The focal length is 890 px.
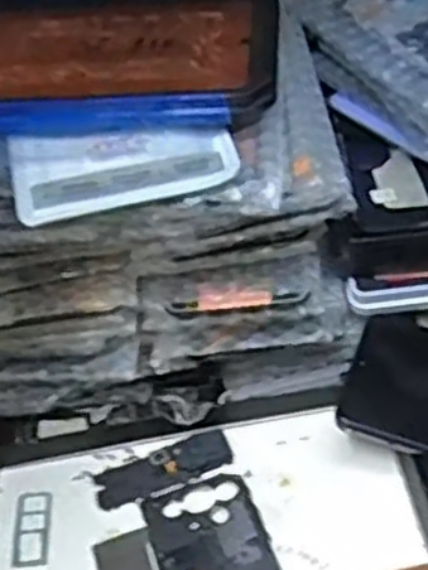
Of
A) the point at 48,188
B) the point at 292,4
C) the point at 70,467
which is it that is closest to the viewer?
the point at 48,188

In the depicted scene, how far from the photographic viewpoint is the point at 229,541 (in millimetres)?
392

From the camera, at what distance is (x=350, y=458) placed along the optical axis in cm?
42.1

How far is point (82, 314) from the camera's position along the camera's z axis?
0.423 meters

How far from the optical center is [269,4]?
1.436ft

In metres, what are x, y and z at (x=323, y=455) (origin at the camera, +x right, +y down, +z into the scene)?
(0.053, 0.083, 0.424)

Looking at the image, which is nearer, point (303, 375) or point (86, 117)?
point (86, 117)

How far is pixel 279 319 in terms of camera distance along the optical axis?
0.435 meters

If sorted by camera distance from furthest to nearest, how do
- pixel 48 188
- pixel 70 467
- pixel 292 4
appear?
pixel 292 4 → pixel 70 467 → pixel 48 188

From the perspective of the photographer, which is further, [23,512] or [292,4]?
[292,4]

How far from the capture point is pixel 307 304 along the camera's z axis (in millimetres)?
422

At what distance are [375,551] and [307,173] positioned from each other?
6.70 inches

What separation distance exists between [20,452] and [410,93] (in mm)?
254

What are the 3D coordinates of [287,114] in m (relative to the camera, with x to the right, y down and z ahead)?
(0.035, -0.080, 0.423)

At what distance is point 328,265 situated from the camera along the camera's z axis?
447mm

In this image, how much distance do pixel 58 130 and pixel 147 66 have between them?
49mm

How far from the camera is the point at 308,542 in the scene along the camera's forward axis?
39.2 cm

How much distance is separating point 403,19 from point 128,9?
138 millimetres

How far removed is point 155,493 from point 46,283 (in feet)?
0.365

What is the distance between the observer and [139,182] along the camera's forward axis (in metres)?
0.388

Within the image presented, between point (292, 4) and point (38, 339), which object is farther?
point (292, 4)

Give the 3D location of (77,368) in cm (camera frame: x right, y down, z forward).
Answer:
(-6.5, 4.1, 44.0)

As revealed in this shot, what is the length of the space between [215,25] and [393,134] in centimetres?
10.9
